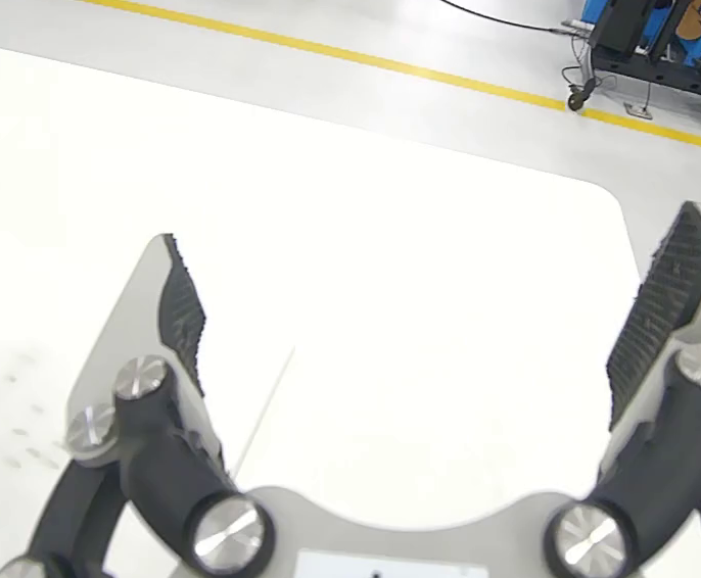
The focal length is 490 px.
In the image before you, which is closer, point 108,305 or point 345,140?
point 108,305

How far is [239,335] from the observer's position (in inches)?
13.18

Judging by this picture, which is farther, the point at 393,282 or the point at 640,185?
the point at 640,185

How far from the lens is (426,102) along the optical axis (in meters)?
1.904

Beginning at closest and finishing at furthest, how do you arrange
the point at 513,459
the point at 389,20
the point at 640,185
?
the point at 513,459 < the point at 640,185 < the point at 389,20

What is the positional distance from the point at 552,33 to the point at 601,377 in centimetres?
281.5

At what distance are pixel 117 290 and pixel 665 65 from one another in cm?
254.9

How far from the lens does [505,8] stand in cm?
266.9

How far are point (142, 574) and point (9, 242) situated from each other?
24.2 cm

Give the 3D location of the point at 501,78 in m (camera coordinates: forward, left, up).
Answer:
(2.114, -0.715, 0.982)

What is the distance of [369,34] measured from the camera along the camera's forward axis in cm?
222.7

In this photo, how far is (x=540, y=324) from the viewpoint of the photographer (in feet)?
1.195

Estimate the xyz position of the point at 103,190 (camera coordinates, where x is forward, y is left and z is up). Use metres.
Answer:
(0.396, 0.196, 0.080)

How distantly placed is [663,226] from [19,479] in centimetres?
178.9

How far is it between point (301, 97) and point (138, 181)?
1574 millimetres

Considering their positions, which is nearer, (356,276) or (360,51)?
(356,276)

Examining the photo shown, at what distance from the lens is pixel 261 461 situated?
0.292 m

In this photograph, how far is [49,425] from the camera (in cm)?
29.0

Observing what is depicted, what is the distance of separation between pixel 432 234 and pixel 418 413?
0.506 ft

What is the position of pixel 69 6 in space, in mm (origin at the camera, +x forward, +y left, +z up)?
(2059, 1261, 1253)

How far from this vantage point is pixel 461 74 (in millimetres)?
2094

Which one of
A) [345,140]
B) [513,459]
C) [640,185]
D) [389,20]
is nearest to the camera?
[513,459]

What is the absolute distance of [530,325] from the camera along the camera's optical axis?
1.189ft
